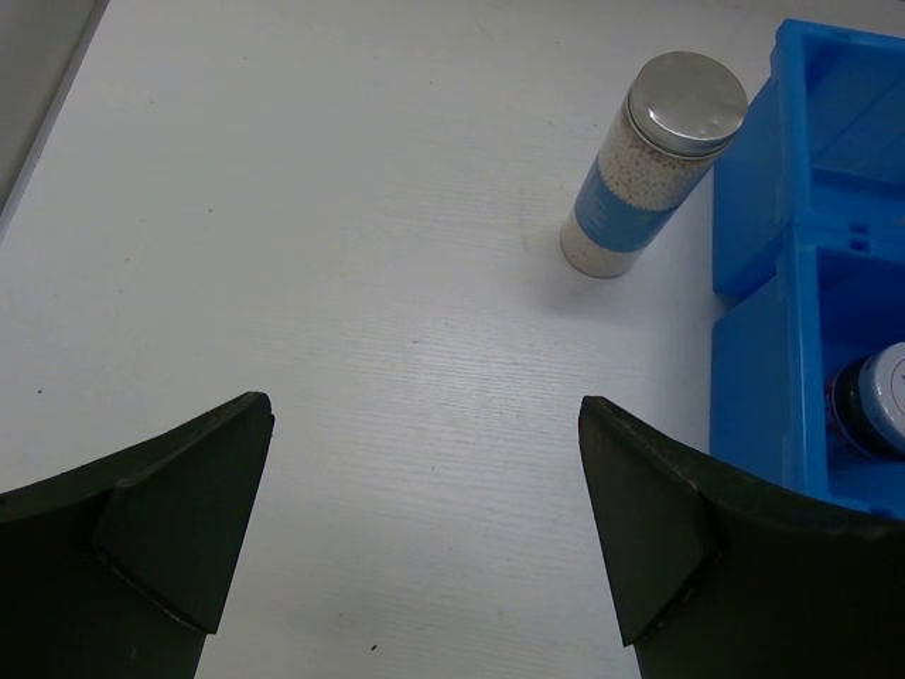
Operator: left or right to line up w/ the blue bin at [806, 152]?
Robot: right
Operator: What's the forward offset of the blue bin at [806, 152] from the fingertips along the tool axis? A rough figure will do. Say it as you would aloud.
Robot: twenty centimetres
Operator: lateral delta fingertips to the polished lid at [686, 99]
A rough figure will do. Say it as you would aloud.
Robot: twelve centimetres to the right
Operator: Would the gripper still be short of the polished lid at [686, 99] after advancing 31 centimetres in the direction it points? Yes or no?
Robot: no
